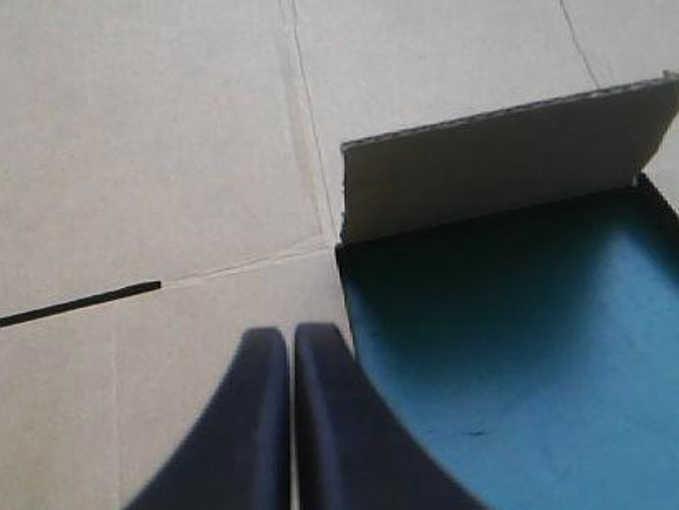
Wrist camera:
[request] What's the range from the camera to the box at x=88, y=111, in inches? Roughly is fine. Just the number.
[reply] 13
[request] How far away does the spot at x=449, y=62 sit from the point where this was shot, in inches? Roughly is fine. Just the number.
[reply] 13
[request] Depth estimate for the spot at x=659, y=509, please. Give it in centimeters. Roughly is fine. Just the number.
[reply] 25
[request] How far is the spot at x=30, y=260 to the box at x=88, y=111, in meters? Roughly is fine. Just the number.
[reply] 0.07
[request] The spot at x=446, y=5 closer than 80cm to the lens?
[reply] Yep
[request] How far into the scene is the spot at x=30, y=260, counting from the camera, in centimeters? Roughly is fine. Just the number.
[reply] 29
